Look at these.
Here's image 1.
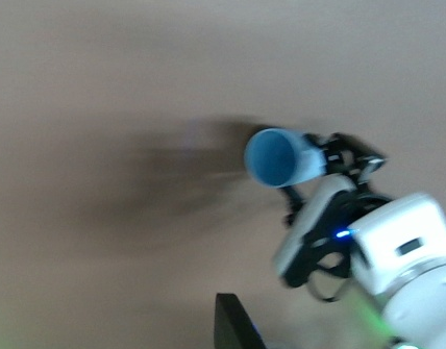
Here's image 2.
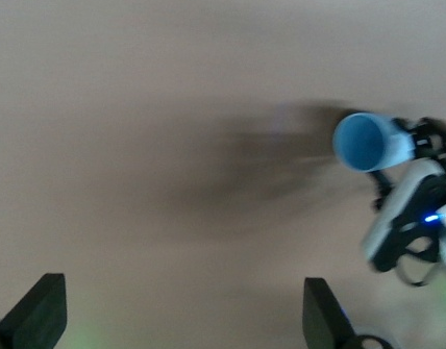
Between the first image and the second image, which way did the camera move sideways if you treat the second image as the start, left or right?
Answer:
right
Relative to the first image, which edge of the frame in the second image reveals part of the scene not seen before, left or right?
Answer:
left
